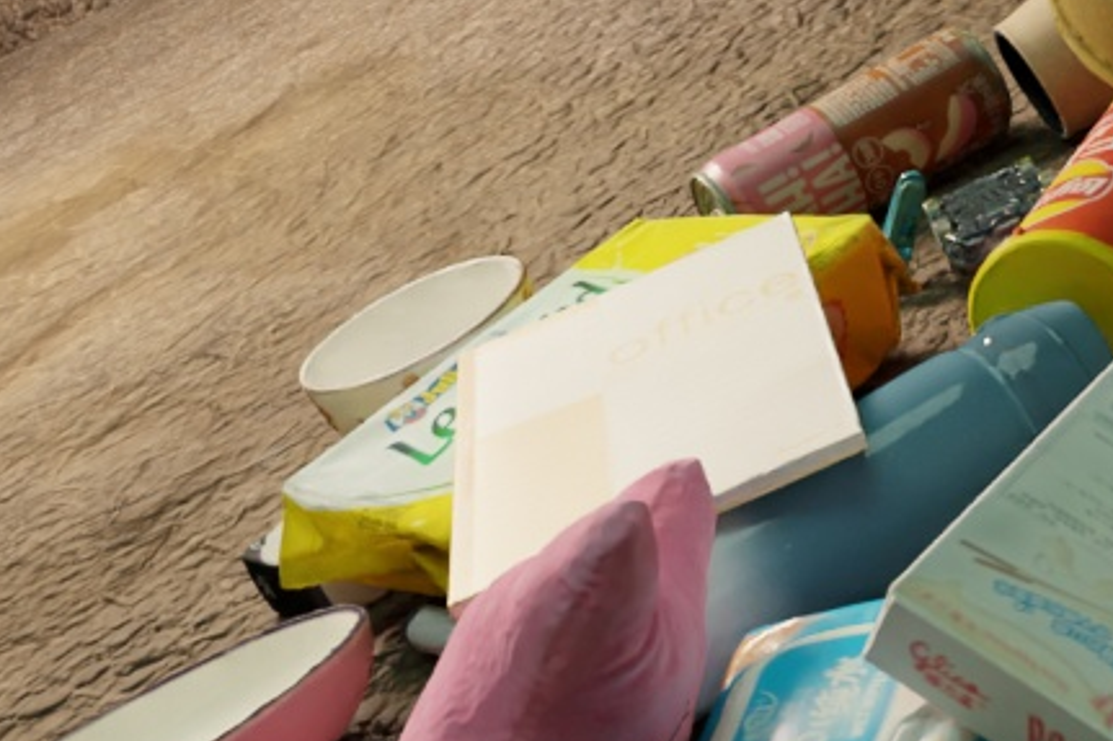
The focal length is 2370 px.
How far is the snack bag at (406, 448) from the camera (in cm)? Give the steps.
Endpoints: (263, 553), (886, 234)
True size ≈ 27.6 cm
Size in the image = √((886 - 263)² + (553 - 234)²) = 700 px
Depth = focal length · true size / size in the image = 2370 · 27.6 / 700 = 93.4 cm
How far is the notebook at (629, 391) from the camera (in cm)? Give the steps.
Endpoints: (451, 512), (840, 356)
True size ≈ 14.8 cm
Size in the image = √((840 - 451)² + (512 - 356)²) = 419 px
Depth = focal length · true size / size in the image = 2370 · 14.8 / 419 = 83.7 cm
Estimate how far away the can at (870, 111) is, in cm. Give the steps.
Endpoints: (696, 211), (987, 46)
True size ≈ 15.5 cm
Size in the image = √((987 - 696)² + (211 - 46)²) = 335 px
Depth = focal length · true size / size in the image = 2370 · 15.5 / 335 = 109.7 cm
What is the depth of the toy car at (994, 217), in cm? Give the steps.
Endpoints: (1044, 167), (950, 271)
True size ≈ 5.8 cm
Size in the image = √((1044 - 950)² + (271 - 167)²) = 140 px
Depth = focal length · true size / size in the image = 2370 · 5.8 / 140 = 98.2 cm
